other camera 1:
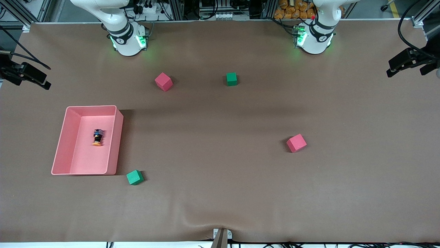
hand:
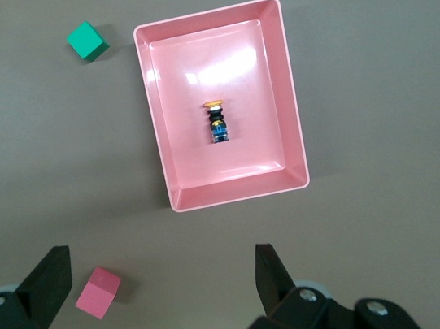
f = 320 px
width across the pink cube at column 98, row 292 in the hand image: 0.060 metres
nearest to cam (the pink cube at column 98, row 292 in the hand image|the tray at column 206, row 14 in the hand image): The tray
